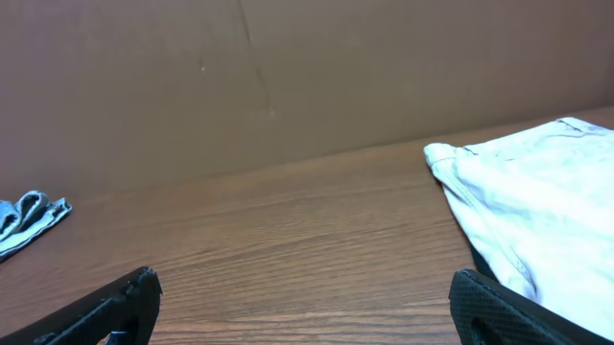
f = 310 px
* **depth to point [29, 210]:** 24.6 inches
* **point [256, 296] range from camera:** 13.4 inches
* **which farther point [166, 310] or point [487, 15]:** point [487, 15]
